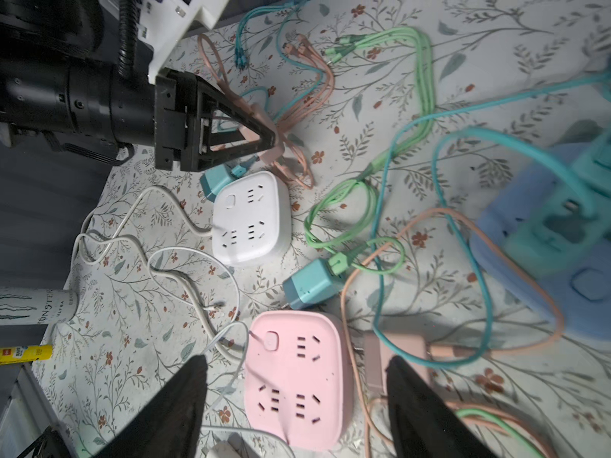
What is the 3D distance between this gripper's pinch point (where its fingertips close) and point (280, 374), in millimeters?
154

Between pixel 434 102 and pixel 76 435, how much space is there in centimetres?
64.1

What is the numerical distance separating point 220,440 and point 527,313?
304mm

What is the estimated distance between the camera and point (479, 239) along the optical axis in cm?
18.6

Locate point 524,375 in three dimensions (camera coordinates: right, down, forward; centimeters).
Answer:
(14.9, 9.3, 18.2)

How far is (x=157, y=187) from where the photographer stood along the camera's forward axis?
1.438 feet

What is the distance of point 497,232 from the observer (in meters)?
0.18

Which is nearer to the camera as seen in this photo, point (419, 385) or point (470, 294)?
point (419, 385)

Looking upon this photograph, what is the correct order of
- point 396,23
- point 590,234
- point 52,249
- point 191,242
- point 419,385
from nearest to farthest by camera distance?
1. point 419,385
2. point 590,234
3. point 396,23
4. point 191,242
5. point 52,249

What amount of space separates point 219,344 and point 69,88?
258 millimetres

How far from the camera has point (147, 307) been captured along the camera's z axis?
0.38 m

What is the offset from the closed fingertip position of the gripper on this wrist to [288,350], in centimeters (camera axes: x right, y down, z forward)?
(-1.2, 5.4, 13.7)

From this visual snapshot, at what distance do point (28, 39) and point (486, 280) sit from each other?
36.8 centimetres

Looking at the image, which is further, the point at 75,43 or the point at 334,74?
the point at 334,74

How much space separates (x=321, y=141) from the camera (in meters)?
0.31

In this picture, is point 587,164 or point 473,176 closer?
point 587,164

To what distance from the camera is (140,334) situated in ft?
1.22

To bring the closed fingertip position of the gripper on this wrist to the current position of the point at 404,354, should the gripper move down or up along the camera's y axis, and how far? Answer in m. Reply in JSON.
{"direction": "down", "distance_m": 0.031}

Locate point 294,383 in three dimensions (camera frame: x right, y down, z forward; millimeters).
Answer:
(-10, 123, 222)

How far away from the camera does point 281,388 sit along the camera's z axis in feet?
0.74

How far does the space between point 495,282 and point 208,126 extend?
0.828ft

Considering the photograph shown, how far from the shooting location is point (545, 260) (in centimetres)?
13.2

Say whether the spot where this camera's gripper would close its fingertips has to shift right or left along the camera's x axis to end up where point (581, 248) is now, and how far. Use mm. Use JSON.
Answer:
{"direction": "right", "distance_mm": 135}

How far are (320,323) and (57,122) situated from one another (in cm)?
25.0

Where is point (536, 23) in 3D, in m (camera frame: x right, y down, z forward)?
(0.204, -0.171, 0.230)

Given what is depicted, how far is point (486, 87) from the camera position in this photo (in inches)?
9.33

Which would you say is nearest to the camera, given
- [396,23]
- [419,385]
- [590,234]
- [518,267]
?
[419,385]
